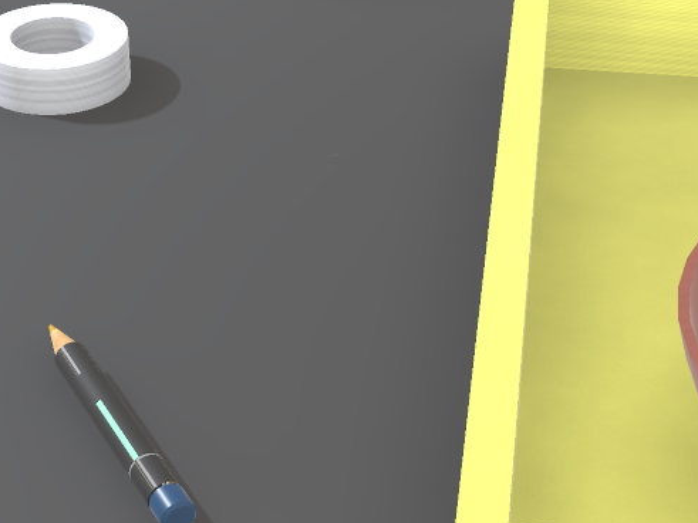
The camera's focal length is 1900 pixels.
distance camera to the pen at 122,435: 20.9 in
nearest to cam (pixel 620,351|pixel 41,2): Pixel 620,351
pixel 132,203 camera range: 25.8 in
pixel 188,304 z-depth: 23.8 in
